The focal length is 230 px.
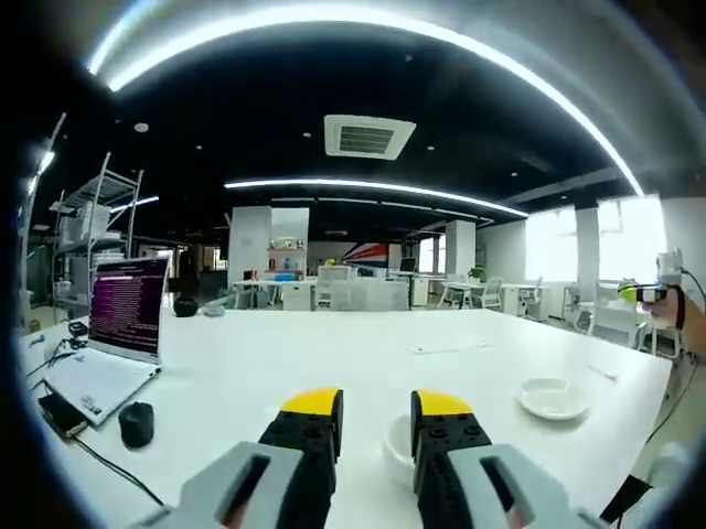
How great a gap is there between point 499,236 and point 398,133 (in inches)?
197.76

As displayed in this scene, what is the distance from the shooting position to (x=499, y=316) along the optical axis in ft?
3.507

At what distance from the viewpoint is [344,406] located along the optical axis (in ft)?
1.152

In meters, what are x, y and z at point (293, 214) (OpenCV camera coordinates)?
(-1.412, -1.321, 4.044)

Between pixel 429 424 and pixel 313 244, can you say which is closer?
pixel 429 424

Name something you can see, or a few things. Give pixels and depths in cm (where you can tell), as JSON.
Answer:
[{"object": "long white table", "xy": [276, 358], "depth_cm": 53.1}, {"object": "white cup", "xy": [398, 447]}, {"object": "small round white saucer", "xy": [553, 398], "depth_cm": 29.6}]

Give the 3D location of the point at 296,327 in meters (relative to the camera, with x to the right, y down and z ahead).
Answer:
(-0.274, 0.160, 0.830)

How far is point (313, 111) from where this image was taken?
192.5 cm

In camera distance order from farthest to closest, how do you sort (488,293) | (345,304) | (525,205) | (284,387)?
(525,205) → (488,293) → (345,304) → (284,387)

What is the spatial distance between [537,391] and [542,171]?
12.897 feet

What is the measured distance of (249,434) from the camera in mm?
242

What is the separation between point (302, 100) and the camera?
1.712 meters

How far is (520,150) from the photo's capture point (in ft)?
7.464

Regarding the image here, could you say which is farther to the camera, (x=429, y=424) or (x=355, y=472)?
(x=355, y=472)

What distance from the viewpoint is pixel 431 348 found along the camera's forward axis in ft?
2.123

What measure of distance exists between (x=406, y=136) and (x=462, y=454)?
2741 millimetres

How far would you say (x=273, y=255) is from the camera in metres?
3.860

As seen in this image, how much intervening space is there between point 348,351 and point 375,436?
35.8 centimetres
